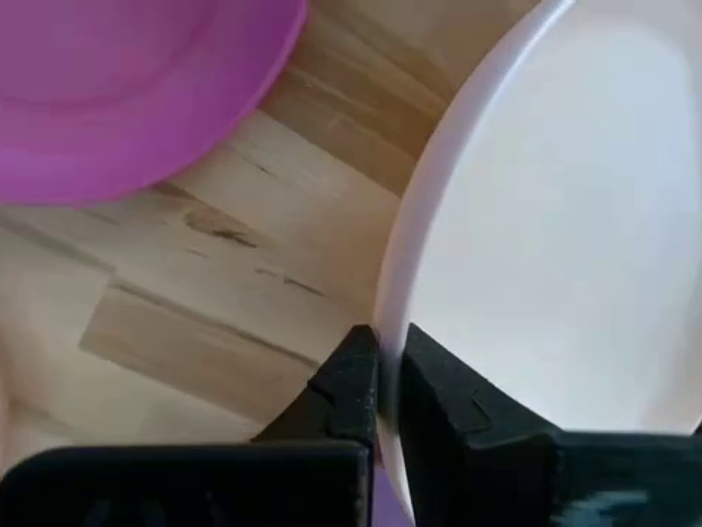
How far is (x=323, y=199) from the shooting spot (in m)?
0.208

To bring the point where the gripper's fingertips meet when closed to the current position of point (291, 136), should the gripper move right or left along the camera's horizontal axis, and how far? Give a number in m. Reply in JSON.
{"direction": "left", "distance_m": 0.032}

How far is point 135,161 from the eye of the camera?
0.174m

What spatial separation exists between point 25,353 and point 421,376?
8.14 inches

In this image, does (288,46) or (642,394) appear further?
(642,394)

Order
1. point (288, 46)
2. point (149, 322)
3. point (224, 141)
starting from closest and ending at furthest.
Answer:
1. point (288, 46)
2. point (224, 141)
3. point (149, 322)

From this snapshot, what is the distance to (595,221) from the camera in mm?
158

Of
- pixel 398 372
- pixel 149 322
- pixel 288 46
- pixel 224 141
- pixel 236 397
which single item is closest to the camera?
pixel 398 372

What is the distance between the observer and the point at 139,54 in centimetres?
17.4

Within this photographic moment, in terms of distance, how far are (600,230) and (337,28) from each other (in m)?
0.124

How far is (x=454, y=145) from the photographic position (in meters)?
0.101

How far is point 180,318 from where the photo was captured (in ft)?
0.706

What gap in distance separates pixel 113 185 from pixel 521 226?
14.1cm

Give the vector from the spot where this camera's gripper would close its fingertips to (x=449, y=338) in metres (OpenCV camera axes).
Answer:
(0.018, 0.001, 0.015)

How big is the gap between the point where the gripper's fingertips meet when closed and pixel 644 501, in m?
0.075

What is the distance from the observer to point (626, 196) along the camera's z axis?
161 millimetres

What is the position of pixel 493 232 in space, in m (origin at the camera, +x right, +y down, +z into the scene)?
(0.038, -0.009, 0.129)

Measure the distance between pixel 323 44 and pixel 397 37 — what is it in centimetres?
3.0

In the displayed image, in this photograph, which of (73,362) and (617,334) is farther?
(73,362)

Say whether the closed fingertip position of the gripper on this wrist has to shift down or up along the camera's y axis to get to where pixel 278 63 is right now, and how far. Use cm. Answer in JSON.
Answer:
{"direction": "up", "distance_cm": 8.8}

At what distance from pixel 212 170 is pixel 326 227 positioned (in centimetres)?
5.5

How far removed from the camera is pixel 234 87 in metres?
0.172

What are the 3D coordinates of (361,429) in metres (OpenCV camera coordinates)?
(0.001, 0.021, 0.061)

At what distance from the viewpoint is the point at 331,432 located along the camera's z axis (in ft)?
0.198

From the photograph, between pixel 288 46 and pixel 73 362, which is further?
pixel 73 362

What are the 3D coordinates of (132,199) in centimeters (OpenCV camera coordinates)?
(-9.1, -2.7, 19.4)

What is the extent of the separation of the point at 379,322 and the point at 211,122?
0.372 feet
